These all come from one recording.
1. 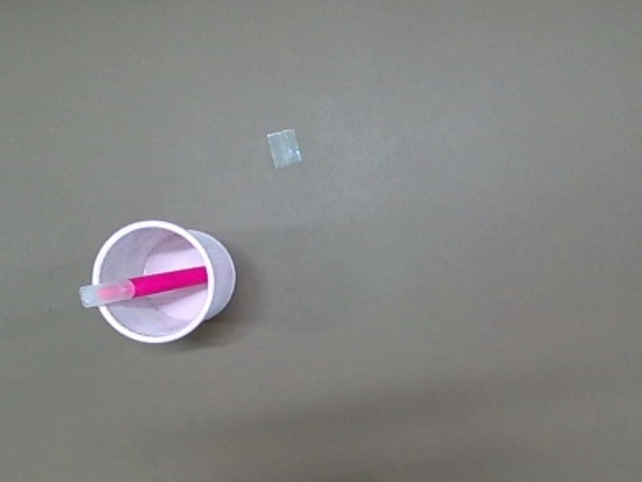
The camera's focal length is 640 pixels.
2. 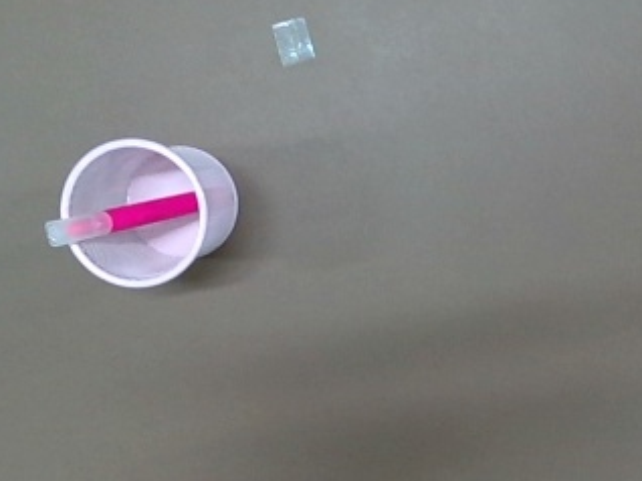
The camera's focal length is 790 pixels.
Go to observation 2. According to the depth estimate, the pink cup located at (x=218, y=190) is 52.7 cm from the camera.
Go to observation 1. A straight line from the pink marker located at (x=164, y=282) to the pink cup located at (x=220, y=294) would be 4.4 cm long.
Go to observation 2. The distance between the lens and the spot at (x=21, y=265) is 59.4 cm.
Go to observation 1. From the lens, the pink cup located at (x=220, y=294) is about 51.7 cm away.
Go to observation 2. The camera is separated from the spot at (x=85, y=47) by 56.3 cm.
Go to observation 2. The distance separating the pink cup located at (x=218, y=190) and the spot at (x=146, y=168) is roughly 6.0 cm.
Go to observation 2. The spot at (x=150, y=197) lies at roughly 56.0 cm from the camera.
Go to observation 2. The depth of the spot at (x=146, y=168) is 55.1 cm.
